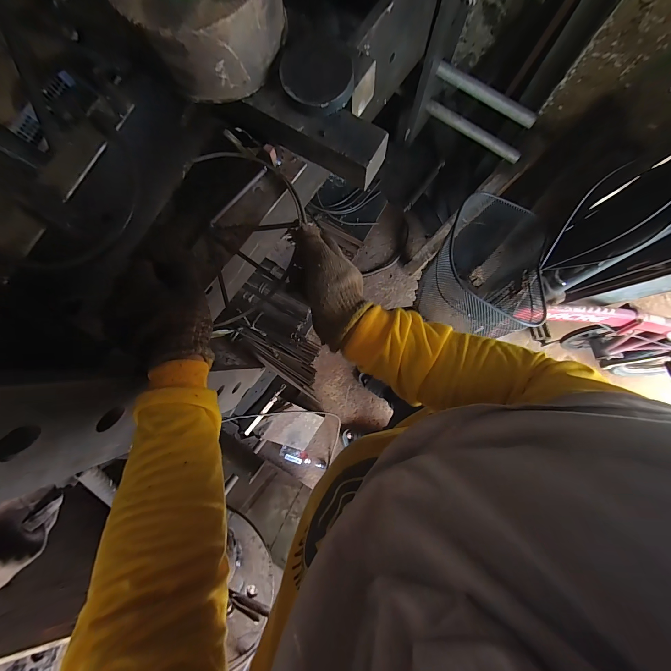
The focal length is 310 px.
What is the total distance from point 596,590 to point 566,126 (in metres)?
0.989

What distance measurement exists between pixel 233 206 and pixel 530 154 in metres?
0.851

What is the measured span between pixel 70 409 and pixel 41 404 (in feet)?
0.112

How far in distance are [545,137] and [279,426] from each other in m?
1.146

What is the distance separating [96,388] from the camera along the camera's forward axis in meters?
0.295

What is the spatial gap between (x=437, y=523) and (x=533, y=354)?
7.49 inches

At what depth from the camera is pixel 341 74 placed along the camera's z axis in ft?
1.085

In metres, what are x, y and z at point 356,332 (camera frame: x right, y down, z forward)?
(0.022, -0.004, 0.321)

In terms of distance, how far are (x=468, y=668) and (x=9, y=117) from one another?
1.940m

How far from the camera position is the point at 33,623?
369mm

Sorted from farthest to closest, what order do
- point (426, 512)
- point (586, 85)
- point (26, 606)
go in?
point (586, 85) > point (26, 606) > point (426, 512)

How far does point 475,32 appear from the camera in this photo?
828mm

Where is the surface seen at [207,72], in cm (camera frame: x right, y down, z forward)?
(-13.3, -27.2, 32.1)

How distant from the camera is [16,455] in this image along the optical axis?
241mm

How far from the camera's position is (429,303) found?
2.628 feet

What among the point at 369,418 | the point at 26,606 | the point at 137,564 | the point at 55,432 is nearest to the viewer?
the point at 137,564

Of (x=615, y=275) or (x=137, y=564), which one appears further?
(x=615, y=275)

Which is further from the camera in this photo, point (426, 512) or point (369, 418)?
point (369, 418)

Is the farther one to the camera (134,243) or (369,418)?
(369,418)

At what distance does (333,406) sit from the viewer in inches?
51.32

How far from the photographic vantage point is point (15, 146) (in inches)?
32.06

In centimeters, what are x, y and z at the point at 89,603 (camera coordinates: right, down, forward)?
(-17.7, 19.3, 22.3)

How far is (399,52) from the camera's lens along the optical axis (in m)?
0.508
